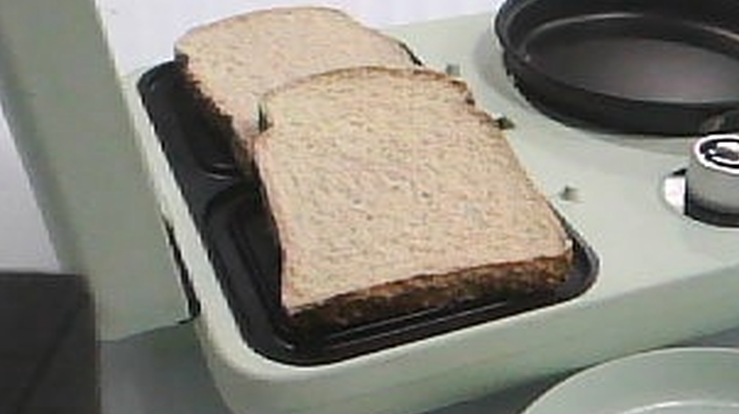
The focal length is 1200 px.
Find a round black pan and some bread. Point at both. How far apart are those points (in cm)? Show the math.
Round black pan: at (639, 52), depth ≈ 63.7 cm
Bread: at (404, 207), depth ≈ 45.5 cm
Difference in the image plane ≈ 13.2 cm
Depth difference = 63.7 - 45.5 = 18.2 cm
Distance = sqrt(difference in the image plane^2 + depth difference^2) = sqrt(13.2^2 + 18.2^2) = 22.5 cm
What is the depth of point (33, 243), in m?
0.560
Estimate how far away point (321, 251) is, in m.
0.430
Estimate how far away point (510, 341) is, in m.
0.426
